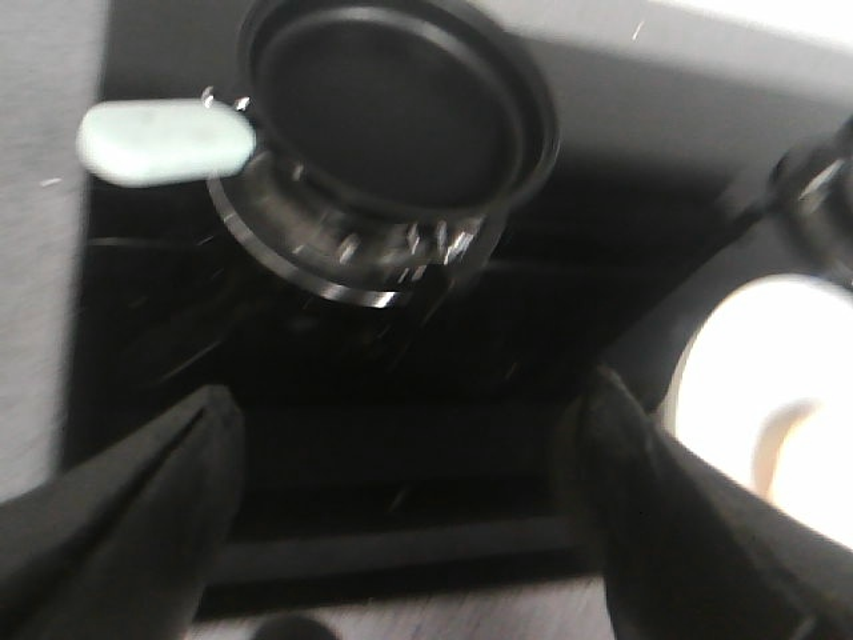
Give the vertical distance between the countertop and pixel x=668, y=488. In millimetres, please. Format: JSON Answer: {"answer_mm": 233}
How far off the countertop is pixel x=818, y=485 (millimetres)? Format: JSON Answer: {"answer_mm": 31}
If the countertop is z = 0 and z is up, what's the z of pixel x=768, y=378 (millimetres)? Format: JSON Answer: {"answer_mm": 47}
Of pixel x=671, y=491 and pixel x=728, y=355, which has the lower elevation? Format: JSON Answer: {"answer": "pixel x=728, y=355"}
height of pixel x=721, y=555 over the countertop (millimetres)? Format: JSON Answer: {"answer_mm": 242}
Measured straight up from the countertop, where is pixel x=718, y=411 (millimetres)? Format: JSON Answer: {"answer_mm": 47}
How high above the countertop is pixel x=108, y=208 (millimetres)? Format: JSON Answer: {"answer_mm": 0}
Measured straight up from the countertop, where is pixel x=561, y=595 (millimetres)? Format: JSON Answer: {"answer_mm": 0}
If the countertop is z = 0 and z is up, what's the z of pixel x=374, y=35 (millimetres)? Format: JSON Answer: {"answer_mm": 71}
